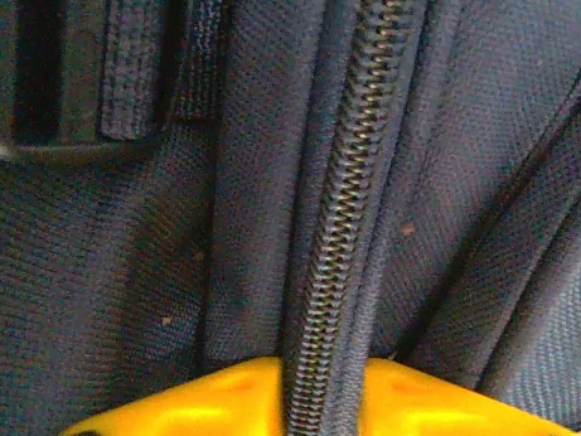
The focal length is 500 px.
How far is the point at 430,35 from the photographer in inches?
2.68

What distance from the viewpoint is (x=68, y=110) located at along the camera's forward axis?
6.7cm

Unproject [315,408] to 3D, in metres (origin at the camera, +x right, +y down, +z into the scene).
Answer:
(0.004, 0.031, 0.078)

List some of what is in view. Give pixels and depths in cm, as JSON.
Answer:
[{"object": "dark zip", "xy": [337, 208], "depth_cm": 7.4}]

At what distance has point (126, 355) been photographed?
84mm

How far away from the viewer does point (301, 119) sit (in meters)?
0.073

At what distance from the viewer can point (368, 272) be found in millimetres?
77

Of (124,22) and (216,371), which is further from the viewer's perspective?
(216,371)

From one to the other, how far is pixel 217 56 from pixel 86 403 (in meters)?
0.060

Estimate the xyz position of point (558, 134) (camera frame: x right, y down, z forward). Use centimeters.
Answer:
(4.8, -1.5, 8.5)

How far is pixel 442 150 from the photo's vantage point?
0.259 ft

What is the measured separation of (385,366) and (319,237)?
0.089ft

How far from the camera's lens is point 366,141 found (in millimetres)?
71

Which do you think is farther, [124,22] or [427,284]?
[427,284]

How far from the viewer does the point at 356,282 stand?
0.249ft

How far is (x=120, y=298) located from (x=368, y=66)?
5.2 cm

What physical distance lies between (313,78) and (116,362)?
0.056 metres
